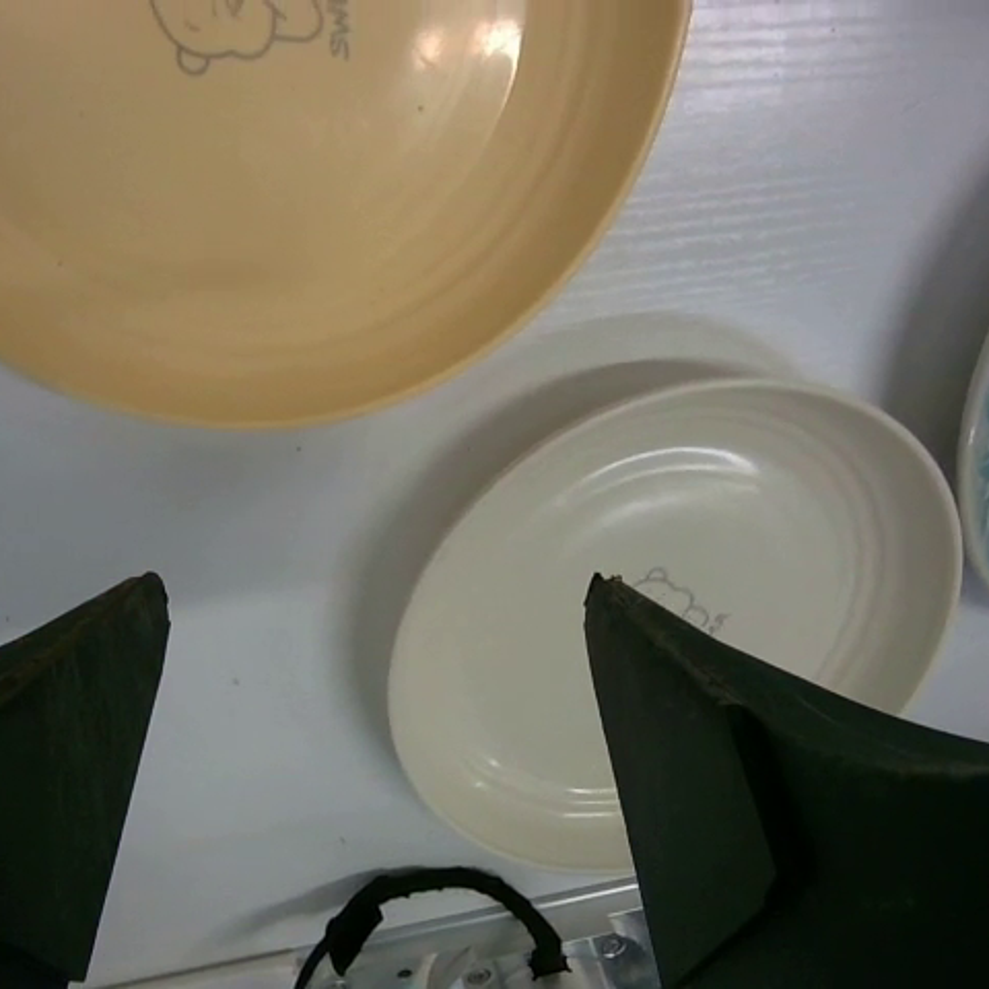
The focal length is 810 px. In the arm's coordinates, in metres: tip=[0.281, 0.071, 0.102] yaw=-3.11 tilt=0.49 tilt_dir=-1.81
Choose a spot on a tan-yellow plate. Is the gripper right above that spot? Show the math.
Tan-yellow plate: at (198, 211)
Spot straight below the gripper: (339, 432)
Offset right in the image: about -0.033 m
Offset up in the image: about 0.062 m
Image right, in the arm's axes = (cos(yaw), sin(yaw)) = (cos(-3.11), sin(-3.11)) = (-1.000, -0.032)
Image up, in the arm's axes = (-sin(yaw), cos(yaw)) = (0.032, -1.000)
Move = offset right * image right + offset up * image up = -0.033 * (-1.000, -0.032) + 0.062 * (0.032, -1.000) = (0.035, -0.061) m
Goal = tip + move = (0.281, 0.071) + (0.035, -0.061) = (0.316, 0.010) m
Distance to move = sqrt(0.035^2 + (-0.061)^2) = 0.070 m
Lined up (within 0.02 m)? 0.070 >= 0.02, so no
